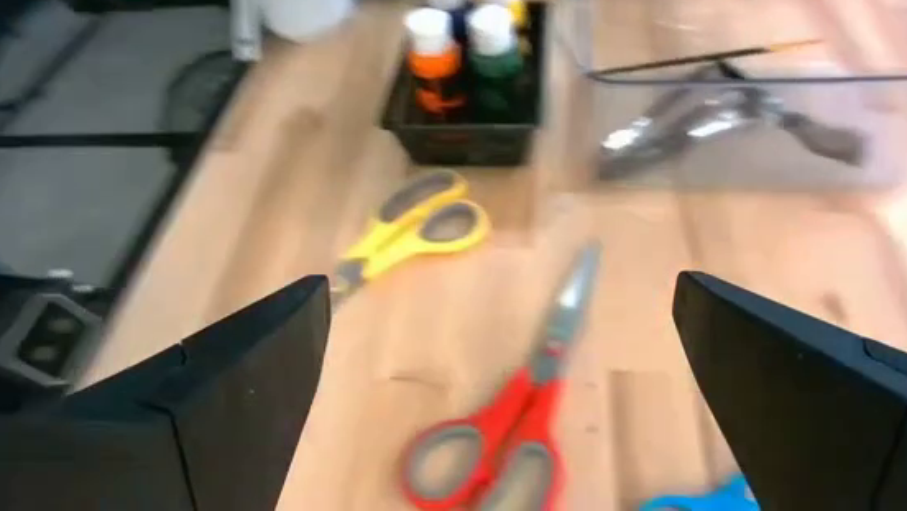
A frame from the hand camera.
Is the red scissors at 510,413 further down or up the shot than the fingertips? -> Down
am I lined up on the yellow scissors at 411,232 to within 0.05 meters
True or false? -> False
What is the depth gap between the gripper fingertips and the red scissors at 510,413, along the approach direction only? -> 126 millimeters
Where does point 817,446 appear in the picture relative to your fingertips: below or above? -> Below
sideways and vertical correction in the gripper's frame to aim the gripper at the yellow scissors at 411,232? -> Left by 47 millimeters / down by 84 millimeters
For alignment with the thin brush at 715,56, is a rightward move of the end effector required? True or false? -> True
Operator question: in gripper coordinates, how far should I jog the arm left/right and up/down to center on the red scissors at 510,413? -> Right by 12 millimeters / down by 139 millimeters
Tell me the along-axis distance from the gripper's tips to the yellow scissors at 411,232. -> 235 millimeters
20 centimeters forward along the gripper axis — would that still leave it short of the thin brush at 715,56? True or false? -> True
